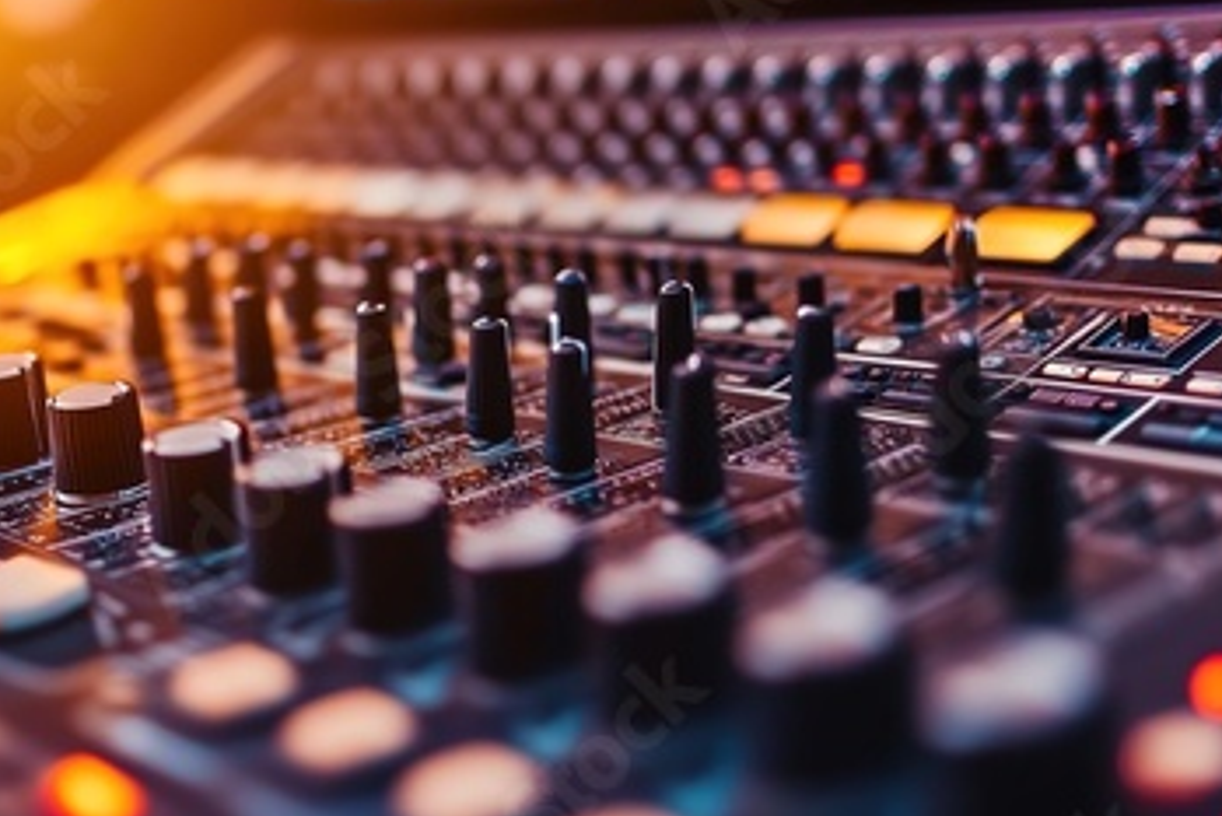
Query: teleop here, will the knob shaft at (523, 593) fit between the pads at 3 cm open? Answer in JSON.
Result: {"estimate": true}
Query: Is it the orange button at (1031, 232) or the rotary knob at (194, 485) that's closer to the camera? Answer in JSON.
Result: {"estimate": "rotary knob"}
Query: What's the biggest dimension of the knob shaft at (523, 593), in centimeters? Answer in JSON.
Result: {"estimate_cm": 1.7}
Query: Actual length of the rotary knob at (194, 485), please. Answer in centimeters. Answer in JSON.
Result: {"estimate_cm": 1.6}
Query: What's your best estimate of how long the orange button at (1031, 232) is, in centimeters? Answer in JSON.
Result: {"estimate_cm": 1.8}
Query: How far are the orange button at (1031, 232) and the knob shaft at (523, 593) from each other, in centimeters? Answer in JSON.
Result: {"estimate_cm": 16.3}
